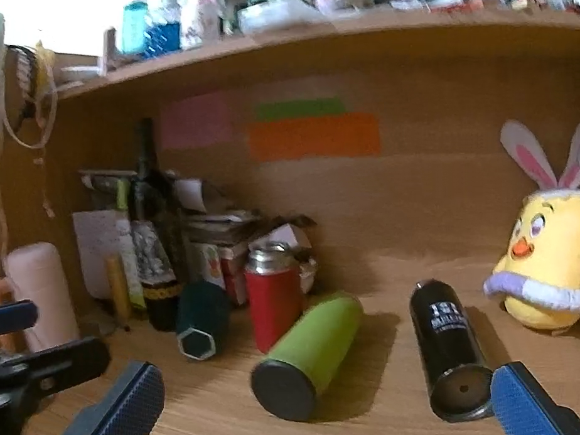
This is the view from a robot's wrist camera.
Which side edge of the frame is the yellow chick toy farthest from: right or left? Left.
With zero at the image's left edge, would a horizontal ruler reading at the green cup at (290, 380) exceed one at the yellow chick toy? No.
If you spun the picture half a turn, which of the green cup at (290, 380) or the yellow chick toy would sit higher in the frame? The green cup.
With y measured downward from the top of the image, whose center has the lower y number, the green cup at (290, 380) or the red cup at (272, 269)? The red cup.
